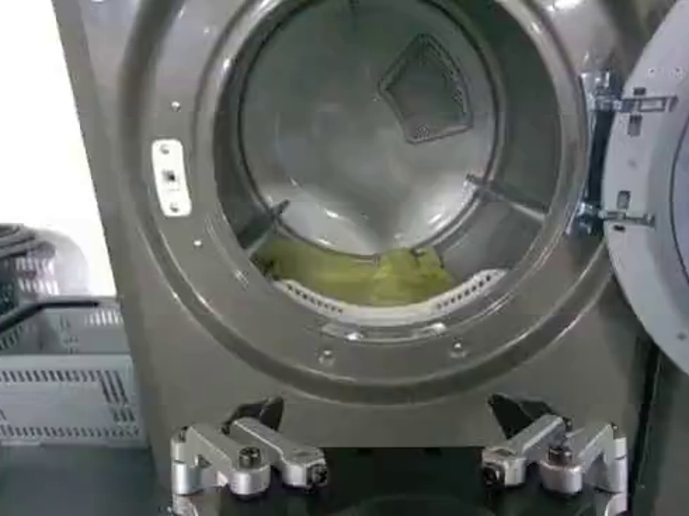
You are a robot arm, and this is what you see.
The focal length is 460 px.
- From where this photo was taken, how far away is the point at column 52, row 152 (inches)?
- It's about 2.0 in away.
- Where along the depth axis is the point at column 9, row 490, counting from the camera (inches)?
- The camera is 1.4 in from the point at column 9, row 490.
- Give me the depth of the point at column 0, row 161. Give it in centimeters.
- Close to 5.3 cm.
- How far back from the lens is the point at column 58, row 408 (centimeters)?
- It's roughly 3.8 cm from the lens.
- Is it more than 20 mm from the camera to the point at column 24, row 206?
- yes
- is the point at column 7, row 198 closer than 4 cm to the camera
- no
